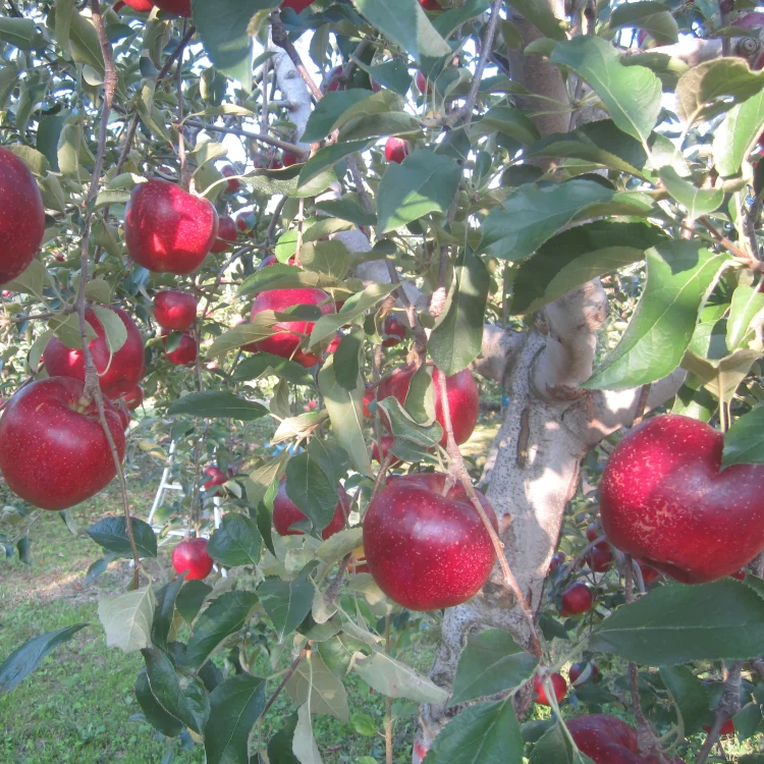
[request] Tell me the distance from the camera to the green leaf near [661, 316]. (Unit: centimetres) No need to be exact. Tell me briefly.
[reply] Estimated at 39 cm.
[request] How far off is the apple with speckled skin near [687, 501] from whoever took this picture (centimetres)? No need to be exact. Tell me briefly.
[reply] Around 47 cm.
